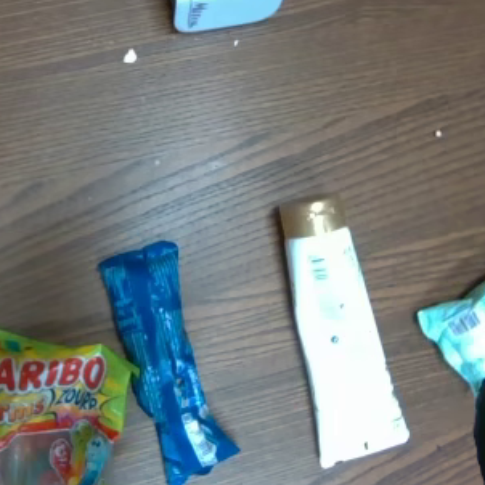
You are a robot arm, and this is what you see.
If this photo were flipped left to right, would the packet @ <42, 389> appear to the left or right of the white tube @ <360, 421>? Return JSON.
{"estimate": "right"}

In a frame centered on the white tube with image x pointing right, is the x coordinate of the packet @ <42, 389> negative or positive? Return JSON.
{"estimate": "negative"}

